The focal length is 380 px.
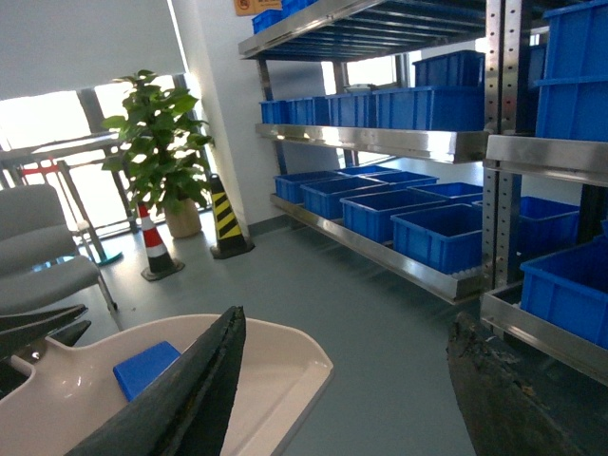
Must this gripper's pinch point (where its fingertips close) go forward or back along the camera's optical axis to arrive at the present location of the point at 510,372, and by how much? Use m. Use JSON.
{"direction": "back", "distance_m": 0.027}

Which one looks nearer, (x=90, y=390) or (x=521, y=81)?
(x=90, y=390)

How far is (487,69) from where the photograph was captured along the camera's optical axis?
3.904 feet

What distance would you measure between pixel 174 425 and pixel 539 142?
120.2cm

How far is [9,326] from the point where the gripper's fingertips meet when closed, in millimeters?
339

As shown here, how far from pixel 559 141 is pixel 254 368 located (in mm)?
1030

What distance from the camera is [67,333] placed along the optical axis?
34.7 centimetres

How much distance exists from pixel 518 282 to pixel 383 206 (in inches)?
37.54

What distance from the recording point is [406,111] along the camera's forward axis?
145.6 cm

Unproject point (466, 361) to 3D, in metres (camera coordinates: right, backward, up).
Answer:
(0.038, -0.092, -0.031)

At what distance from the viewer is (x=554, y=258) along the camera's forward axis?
1239 mm

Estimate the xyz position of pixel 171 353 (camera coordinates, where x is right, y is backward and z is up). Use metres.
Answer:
(-0.110, -0.298, -0.093)

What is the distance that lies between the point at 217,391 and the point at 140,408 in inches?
0.62

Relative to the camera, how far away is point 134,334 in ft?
1.060

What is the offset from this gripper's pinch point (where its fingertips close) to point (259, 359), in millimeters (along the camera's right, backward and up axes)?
(-52, -216, -81)

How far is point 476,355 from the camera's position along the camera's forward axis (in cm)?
8.6

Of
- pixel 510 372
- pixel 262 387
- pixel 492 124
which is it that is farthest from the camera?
pixel 492 124

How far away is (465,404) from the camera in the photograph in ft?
0.299

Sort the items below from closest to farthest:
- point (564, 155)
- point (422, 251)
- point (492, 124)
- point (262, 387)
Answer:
point (262, 387) → point (564, 155) → point (492, 124) → point (422, 251)

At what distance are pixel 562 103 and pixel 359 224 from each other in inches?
45.97

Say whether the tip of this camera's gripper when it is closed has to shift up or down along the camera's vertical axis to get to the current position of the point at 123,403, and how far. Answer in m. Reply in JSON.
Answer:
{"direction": "down", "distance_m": 0.113}

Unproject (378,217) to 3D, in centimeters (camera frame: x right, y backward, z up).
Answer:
(32.7, -184.2, 9.2)

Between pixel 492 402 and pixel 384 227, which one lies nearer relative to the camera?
pixel 492 402

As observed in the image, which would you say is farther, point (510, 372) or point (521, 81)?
point (521, 81)

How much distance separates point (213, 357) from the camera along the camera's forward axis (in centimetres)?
7.8

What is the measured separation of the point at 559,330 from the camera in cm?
113.9

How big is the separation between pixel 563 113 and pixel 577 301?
540mm
